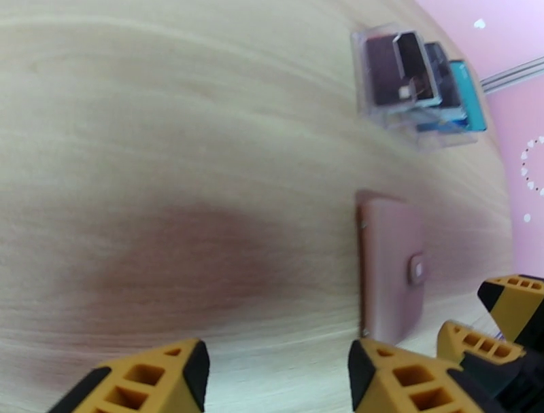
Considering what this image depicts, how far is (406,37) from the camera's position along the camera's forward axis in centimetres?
20.5

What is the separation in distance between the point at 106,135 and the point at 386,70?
22.1 cm

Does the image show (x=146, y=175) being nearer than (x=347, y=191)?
Yes

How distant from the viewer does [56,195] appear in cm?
10.1

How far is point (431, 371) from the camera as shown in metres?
0.062

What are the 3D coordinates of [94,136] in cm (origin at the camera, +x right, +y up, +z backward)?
(-8.7, 3.7, -11.4)

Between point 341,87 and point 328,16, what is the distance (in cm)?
9.2

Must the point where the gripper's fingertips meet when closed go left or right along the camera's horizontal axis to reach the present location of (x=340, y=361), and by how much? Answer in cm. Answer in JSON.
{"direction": "right", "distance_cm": 4.2}

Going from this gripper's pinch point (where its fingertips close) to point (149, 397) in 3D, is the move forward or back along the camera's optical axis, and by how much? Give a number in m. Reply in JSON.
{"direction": "back", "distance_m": 0.036}

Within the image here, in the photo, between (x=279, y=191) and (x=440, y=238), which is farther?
(x=440, y=238)

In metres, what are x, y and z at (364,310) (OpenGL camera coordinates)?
(0.064, -0.069, -0.186)

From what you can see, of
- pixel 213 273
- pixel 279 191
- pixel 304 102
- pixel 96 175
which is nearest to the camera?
pixel 96 175

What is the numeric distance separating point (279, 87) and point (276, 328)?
149 mm

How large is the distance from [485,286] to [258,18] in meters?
0.272

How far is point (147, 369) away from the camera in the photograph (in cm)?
6.9

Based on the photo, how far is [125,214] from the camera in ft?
0.388

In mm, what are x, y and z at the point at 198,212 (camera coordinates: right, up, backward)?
(-37, 0, -138)

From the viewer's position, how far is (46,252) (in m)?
0.095

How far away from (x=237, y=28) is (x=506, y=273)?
0.653m

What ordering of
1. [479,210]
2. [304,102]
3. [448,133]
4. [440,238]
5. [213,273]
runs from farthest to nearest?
[479,210]
[440,238]
[448,133]
[304,102]
[213,273]

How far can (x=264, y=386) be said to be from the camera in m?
0.140

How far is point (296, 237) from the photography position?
16.5 cm

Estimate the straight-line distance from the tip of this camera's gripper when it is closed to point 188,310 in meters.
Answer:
0.057

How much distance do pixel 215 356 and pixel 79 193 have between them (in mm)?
103

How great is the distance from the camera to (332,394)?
16.1 centimetres

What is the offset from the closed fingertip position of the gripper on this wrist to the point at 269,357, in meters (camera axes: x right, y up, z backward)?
(-0.005, -0.032, -0.054)

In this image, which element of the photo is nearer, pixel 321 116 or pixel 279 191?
pixel 279 191
